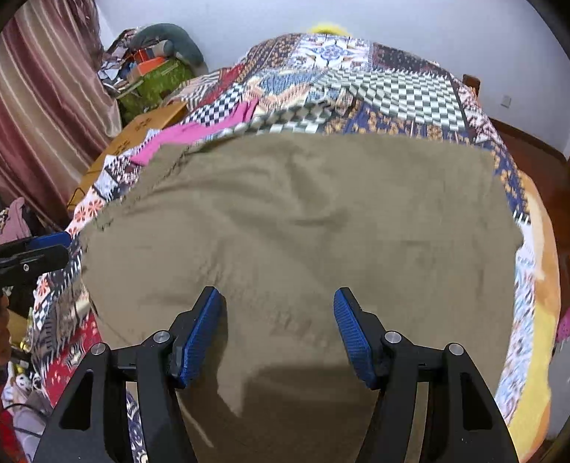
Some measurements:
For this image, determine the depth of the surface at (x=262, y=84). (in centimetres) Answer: 38.4 centimeters
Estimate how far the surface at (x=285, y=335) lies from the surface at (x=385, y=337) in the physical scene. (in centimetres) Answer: 5.8 centimeters
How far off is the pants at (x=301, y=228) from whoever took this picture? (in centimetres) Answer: 15.7 centimeters
